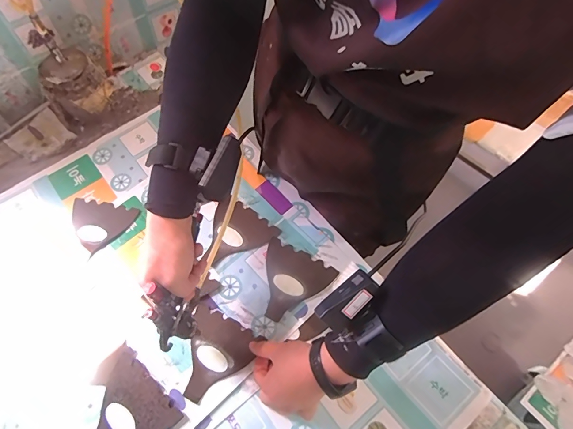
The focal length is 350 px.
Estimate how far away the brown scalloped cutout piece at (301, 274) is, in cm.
54.8
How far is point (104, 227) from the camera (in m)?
0.600
